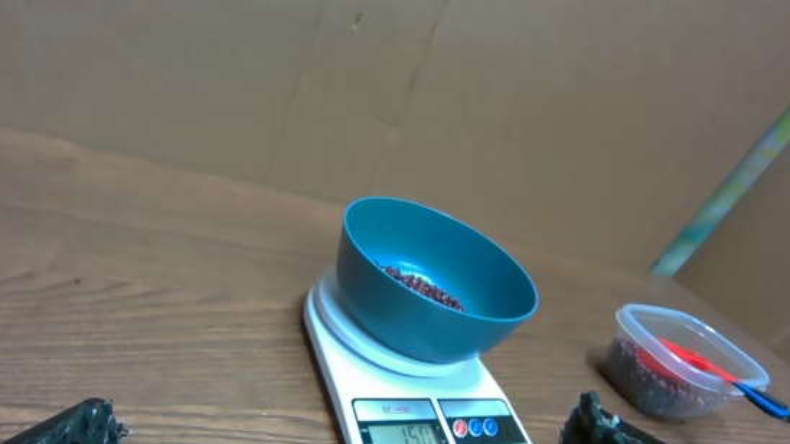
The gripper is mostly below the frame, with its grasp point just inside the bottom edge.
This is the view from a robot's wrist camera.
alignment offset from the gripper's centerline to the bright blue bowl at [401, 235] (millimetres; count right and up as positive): [50, -103]
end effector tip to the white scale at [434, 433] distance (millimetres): 252
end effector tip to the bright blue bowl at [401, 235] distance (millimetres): 360
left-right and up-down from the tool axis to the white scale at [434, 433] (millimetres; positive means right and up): [60, -178]
